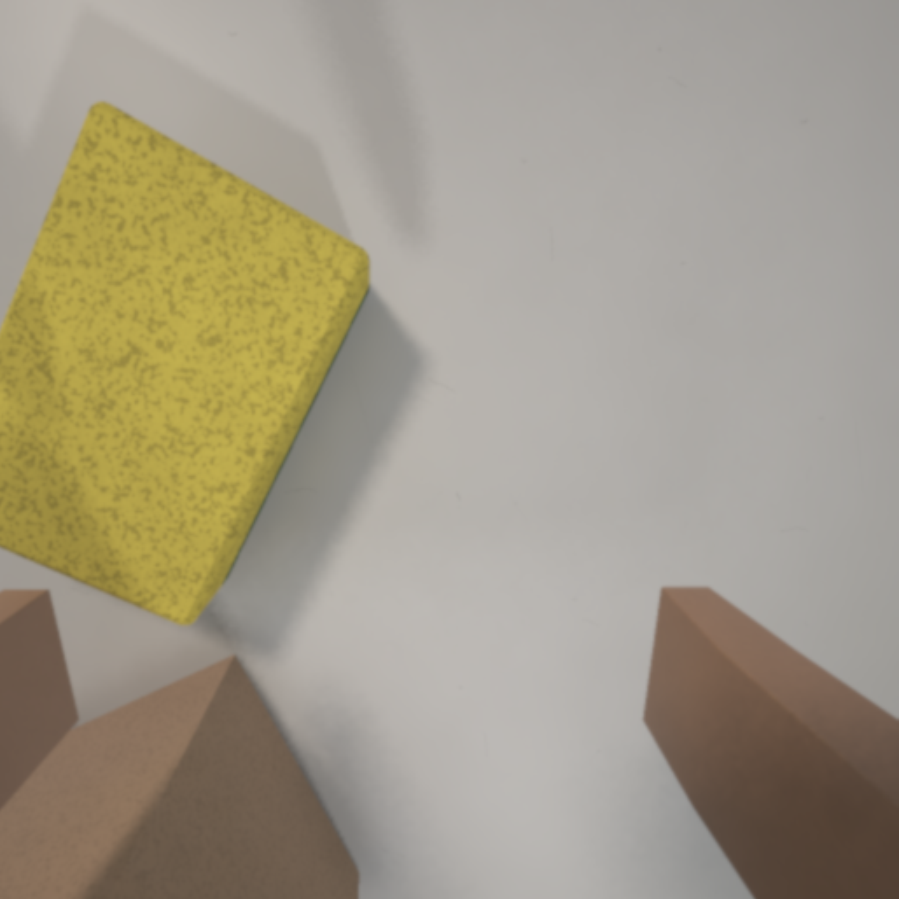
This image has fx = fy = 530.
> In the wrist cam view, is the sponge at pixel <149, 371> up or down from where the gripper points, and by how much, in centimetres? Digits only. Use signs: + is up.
+3.9
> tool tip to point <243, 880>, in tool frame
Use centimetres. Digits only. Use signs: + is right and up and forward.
(-2.8, -6.8, +1.6)
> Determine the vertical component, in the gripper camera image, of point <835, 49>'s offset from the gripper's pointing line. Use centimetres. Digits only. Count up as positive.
+12.1
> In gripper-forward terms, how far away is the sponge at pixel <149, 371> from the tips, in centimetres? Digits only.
4.6
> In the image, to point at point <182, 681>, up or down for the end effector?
down
